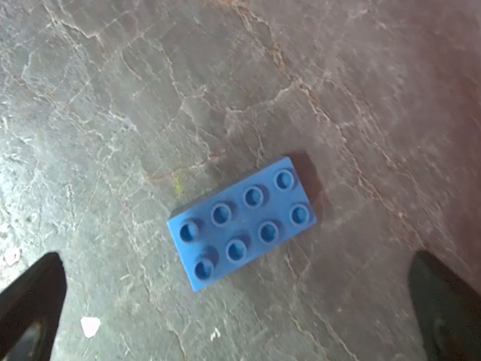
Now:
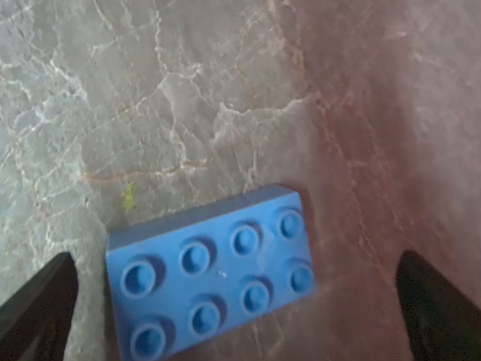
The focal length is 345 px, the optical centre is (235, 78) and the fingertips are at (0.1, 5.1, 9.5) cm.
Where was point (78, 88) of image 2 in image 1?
[129, 124]
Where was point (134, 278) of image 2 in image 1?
[187, 234]
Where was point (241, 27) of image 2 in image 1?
[229, 50]
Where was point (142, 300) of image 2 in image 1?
[193, 246]
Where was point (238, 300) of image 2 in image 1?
[257, 236]
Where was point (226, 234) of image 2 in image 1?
[240, 195]
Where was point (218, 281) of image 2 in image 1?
[241, 226]
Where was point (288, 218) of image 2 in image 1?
[282, 176]
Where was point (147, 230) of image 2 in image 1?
[191, 204]
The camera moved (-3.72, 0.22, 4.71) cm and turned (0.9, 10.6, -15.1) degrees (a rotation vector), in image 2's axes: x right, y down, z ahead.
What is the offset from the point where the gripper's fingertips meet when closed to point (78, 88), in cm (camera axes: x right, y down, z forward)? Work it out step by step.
Match in image 1: (129, 124)
Lens distortion: small
Without the rotation = (129, 124) rotated by (-0.9, -10.6, 15.1) degrees = (44, 93)
Parallax in x = 44 − 78 = -34 px
Pixels from centre = 44 − 235 = -191 px
Depth = (focal length × move right − pixels from centre × move ahead) / parallax = (345 × (-3.72) − (-191) × 4.71) / (-34) = (-1283.4 − (-899.61)) / (-34) = -383.79 / (-34) = 11.3 cm
Right of the camera = (x − centre x) × depth / focal length = (78 − 235) × 11.3 / 345 = -5.1 cm
Down from the camera = (y − centre y) × depth / focal length = (88 − 78) × 11.3 / 345 = 0.3 cm
From the fingertips = (right, down, depth) − fingertips = (-5.1, 0.3, 11.3) − (0.1, 5.1, 9.5) = (-5.2, -4.8, 1.8) cm
Between the fingers? no
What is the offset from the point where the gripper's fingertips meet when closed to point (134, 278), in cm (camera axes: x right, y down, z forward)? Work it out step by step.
Match in image 1: (187, 234)
Lens distortion: small
Without the rotation = (187, 234) rotated by (-0.9, -10.6, 15.1) degrees = (76, 222)
Parallax in x = 76 − 134 = -58 px
Pixels from centre = 76 − 235 = -159 px
Depth = (focal length × move right − pixels from centre × move ahead) / parallax = (345 × (-3.72) − (-159) × 4.71) / (-58) = (-1283.4 − (-748.89)) / (-58) = -534.51 / (-58) = 9.2 cm
Right of the camera ≈ -2.7 cm
Down from the camera ≈ 5.0 cm
From the fingertips = (right, down, depth) − fingertips = (-2.7, 5.0, 9.2) − (0.1, 5.1, 9.5) = (-2.8, -0.1, -0.3) cm
Between the fingers? maybe
